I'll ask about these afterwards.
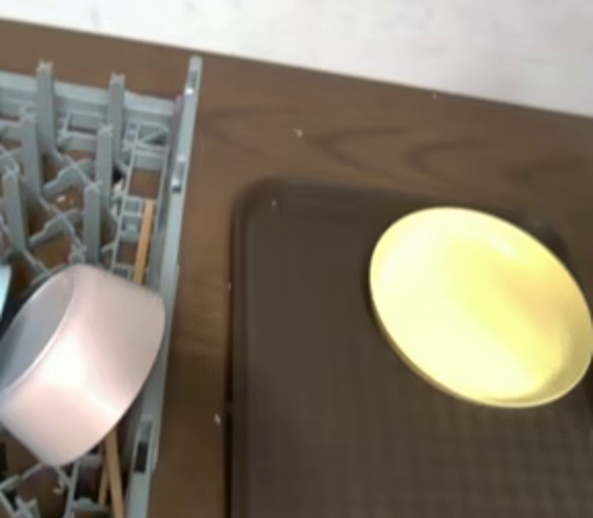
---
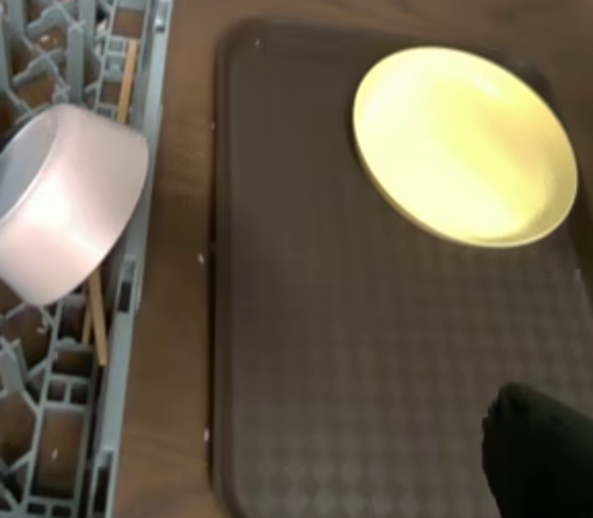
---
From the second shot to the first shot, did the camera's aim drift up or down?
Up.
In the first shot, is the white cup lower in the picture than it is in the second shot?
Yes.
